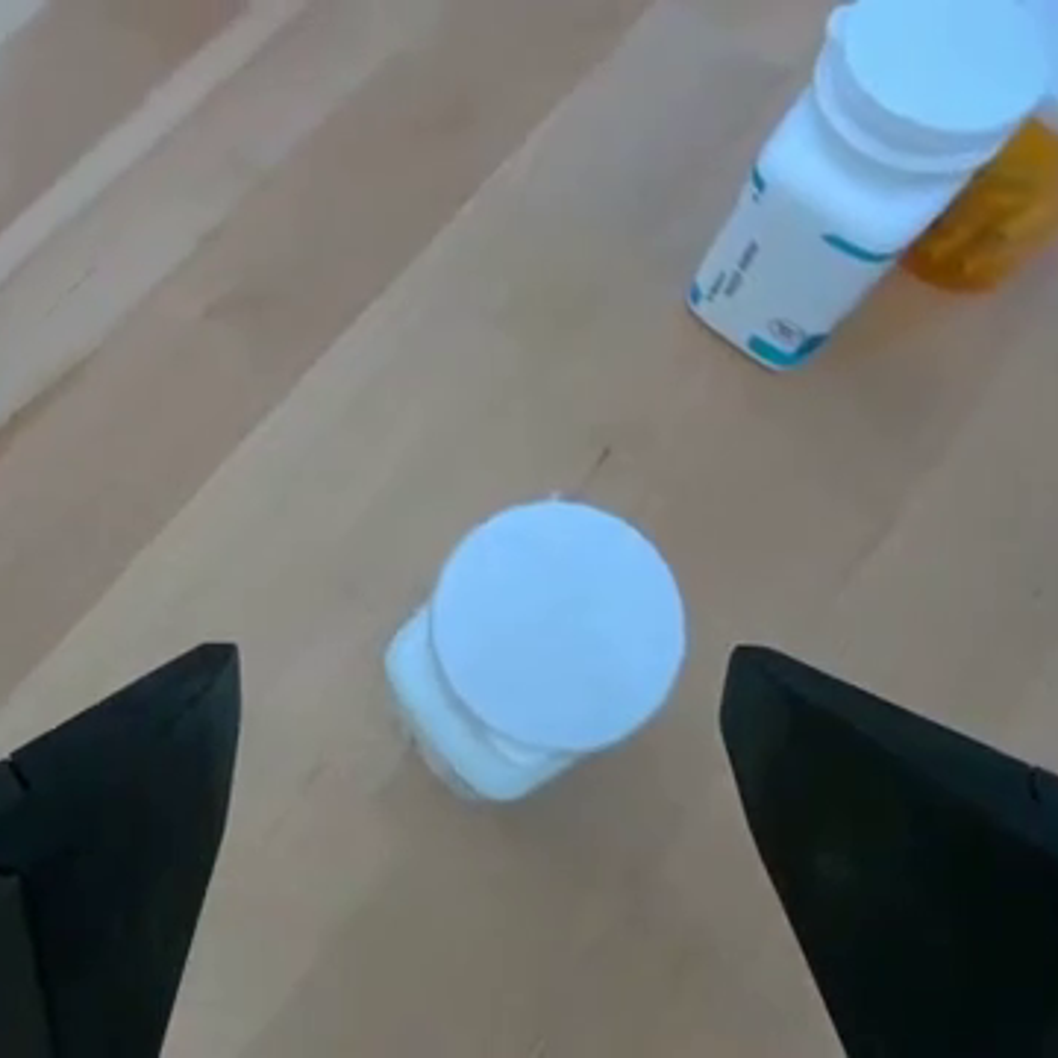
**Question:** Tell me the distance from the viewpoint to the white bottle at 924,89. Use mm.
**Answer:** about 175 millimetres

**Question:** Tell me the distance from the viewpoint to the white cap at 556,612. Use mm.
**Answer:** about 146 millimetres

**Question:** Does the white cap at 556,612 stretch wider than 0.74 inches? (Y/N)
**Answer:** Y

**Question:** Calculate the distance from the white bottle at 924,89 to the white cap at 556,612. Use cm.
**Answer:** about 12.4 centimetres

